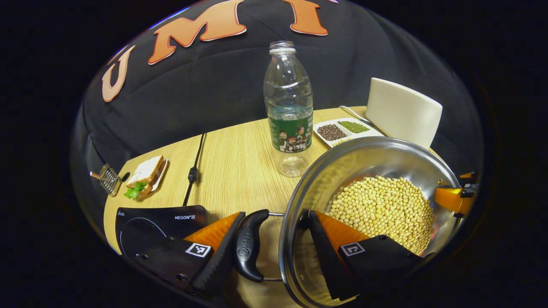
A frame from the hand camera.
Prompt: Tell me the distance from the viewpoint to the surface at (282, 149). Measure in m.
Response: 0.181 m

Prompt: Tell me the distance from the camera to the surface at (337, 115). Measure in m.
Response: 0.365 m

Prompt: depth of the surface at (183, 166)
Measure in m.
Response: 0.275 m

Prompt: In terms of distance to the camera, which is greater: the surface at (266, 127) or the surface at (219, 231)?
Response: the surface at (266, 127)

Prompt: Please compare the surface at (309, 116) and the surface at (311, 243) and say which is nearer to the camera.
Response: the surface at (311, 243)

Prompt: Using depth, how far is the surface at (309, 116) from the surface at (183, 166), in m?
Response: 0.303 m

